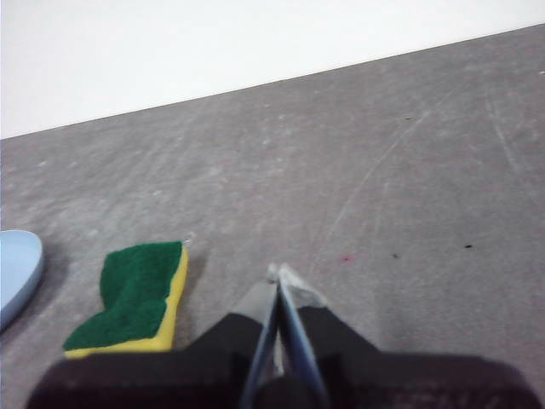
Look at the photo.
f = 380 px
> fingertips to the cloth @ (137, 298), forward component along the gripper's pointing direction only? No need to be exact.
0.12 m from the fingertips.
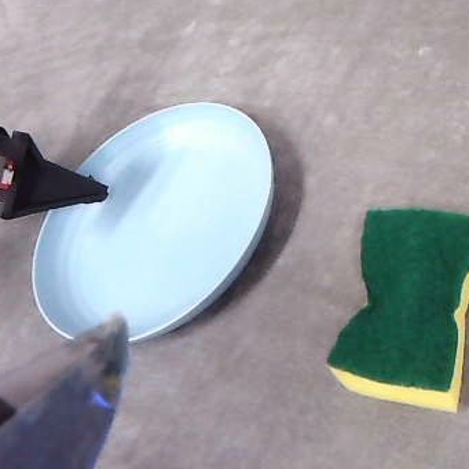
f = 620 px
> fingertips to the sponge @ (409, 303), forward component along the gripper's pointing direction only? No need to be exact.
0.17 m from the fingertips.
